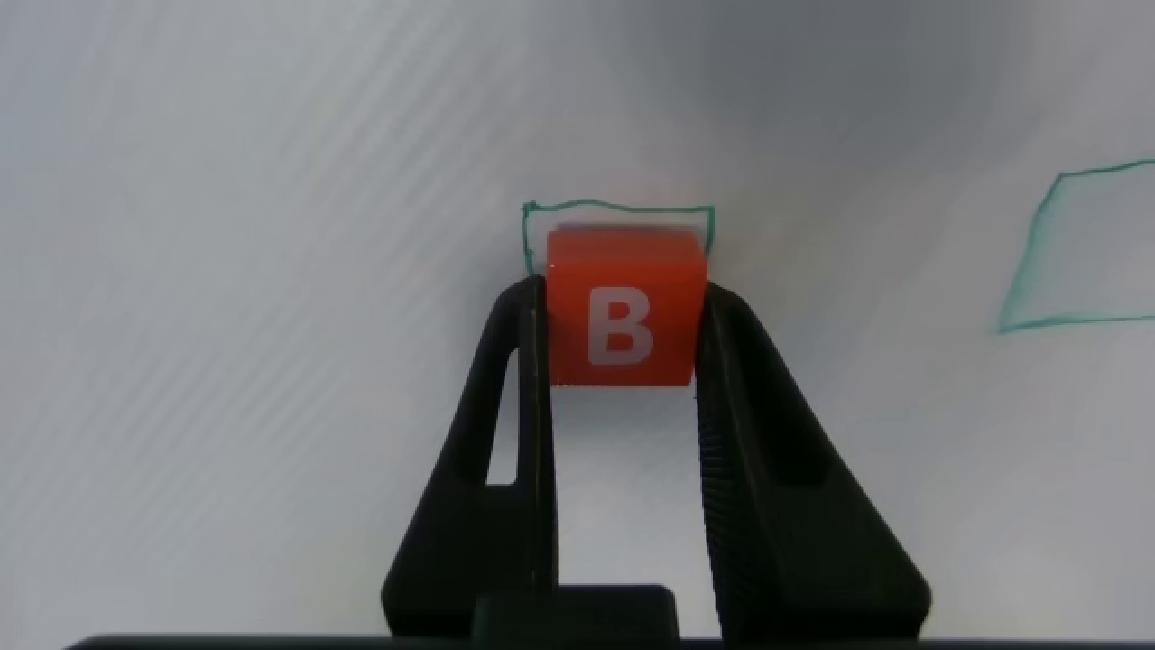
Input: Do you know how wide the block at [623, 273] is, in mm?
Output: approx. 30 mm
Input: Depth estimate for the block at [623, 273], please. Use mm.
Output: approx. 110 mm
